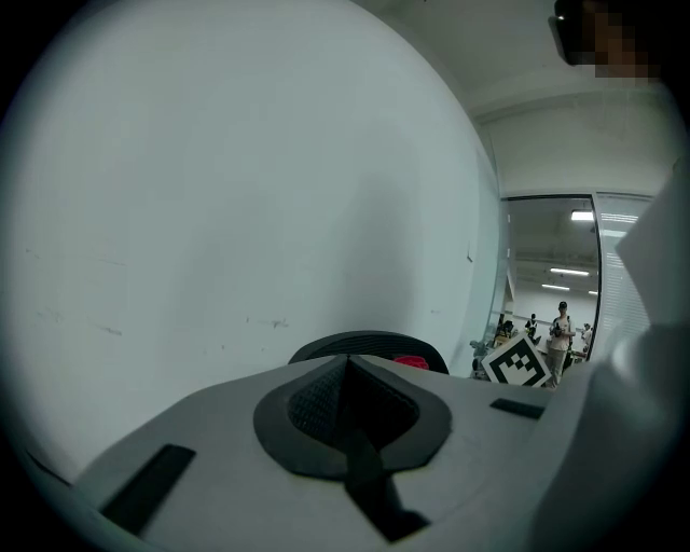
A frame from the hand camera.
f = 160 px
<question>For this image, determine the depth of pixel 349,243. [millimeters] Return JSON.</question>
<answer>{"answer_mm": 309}</answer>
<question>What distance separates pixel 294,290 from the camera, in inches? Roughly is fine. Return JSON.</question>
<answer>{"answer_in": 10}</answer>
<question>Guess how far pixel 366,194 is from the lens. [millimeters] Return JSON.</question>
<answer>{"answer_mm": 322}</answer>
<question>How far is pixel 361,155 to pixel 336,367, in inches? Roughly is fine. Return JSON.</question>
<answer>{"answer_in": 15}</answer>
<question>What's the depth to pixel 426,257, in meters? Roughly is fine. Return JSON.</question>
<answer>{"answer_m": 0.46}</answer>
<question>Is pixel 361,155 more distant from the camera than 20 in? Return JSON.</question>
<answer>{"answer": false}</answer>
